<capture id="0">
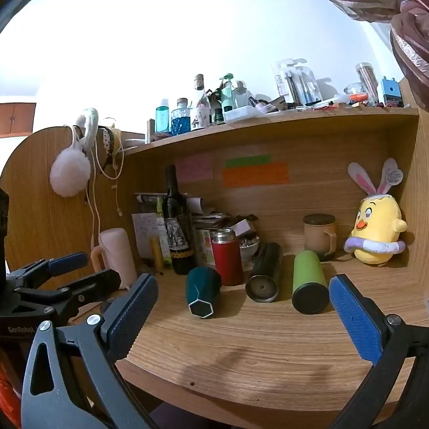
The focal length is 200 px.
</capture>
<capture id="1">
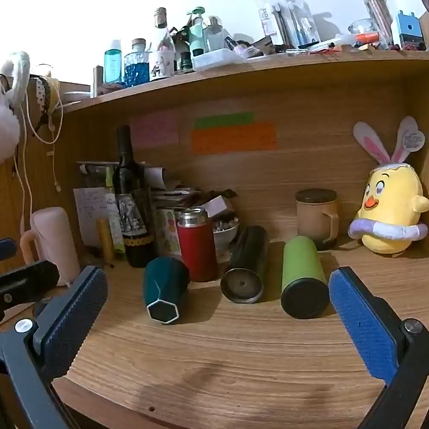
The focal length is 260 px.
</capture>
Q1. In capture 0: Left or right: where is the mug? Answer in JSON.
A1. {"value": "left"}

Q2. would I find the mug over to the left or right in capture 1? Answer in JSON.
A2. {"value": "left"}

